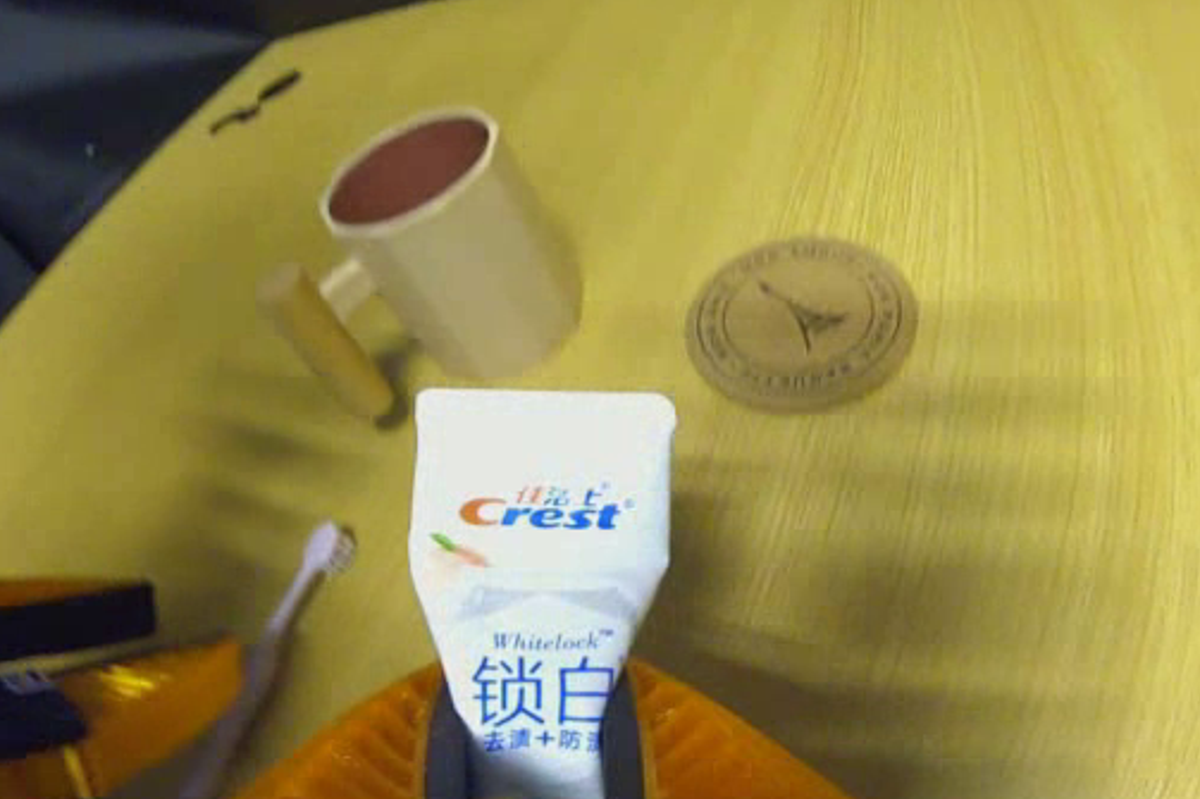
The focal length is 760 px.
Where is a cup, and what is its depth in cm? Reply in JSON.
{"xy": [433, 208], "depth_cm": 26.3}
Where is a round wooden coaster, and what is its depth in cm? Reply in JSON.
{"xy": [802, 311], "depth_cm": 28.4}
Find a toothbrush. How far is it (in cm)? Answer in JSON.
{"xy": [325, 554], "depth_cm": 28.8}
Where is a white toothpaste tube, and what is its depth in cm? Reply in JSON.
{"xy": [537, 530], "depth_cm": 14.1}
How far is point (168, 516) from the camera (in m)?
0.356
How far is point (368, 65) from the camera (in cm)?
63.6
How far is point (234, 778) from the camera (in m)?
0.236
